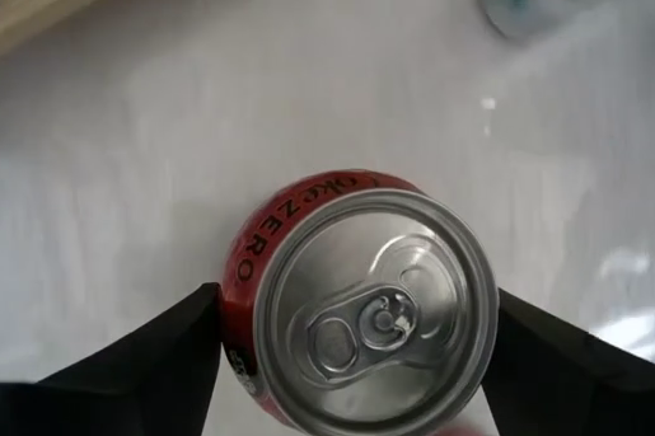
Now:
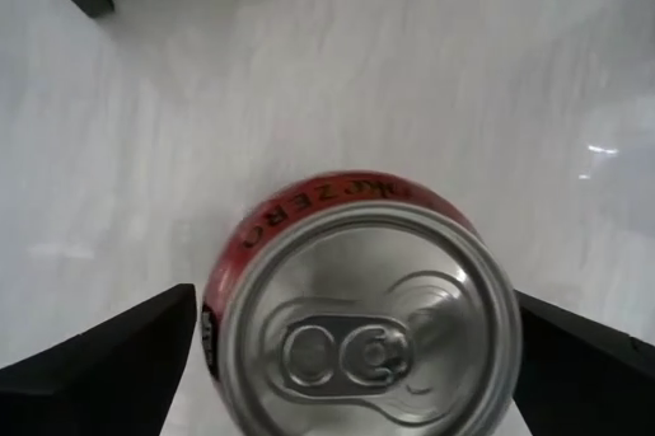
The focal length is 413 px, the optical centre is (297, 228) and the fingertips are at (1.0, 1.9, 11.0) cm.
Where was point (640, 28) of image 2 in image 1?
[466, 19]
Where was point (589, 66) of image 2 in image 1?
[438, 51]
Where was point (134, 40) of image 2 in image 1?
[10, 145]
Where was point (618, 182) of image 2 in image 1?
[510, 124]
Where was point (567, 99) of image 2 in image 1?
[437, 78]
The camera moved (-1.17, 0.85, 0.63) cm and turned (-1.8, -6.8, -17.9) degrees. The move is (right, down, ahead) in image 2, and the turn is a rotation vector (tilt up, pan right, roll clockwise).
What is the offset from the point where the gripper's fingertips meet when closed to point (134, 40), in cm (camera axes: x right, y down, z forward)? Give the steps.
Same point in image 1: (10, 145)
Lens distortion: small
With the camera's turn undone = (10, 145) rotated by (1.8, 6.8, 17.9) degrees = (112, 65)
Disparity in y = 65 − 40 = 25 px
Pixels from centre = 65 − 228 = -163 px
Depth = (focal length × move down − pixels from centre × move ahead) / disparity = (413 × 0.85 − (-163) × 0.63) / 25 = (351.05 − (-102.69)) / 25 = 453.74 / 25 = 18.1 cm
Right of the camera ≈ -7.3 cm
Down from the camera ≈ -8.4 cm
Offset = (right, down, depth) − fingertips = (-7.3, -8.4, 18.1) − (1.0, 1.9, 11.0) = (-8.3, -10.3, 7.1) cm
Between the fingers? no
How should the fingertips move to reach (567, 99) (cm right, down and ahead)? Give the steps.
Same point in image 1: (437, 78)
Lens distortion: small, but the shift is too small to rely on once the turn is undone
Depth by eye ≈ 19.5 cm
Right of the camera ≈ 12.9 cm
Down from the camera ≈ -6.2 cm
Offset = (right, down, depth) − fingertips = (12.9, -6.2, 19.5) − (1.0, 1.9, 11.0) = (11.9, -8.1, 8.5) cm
Between the fingers? no
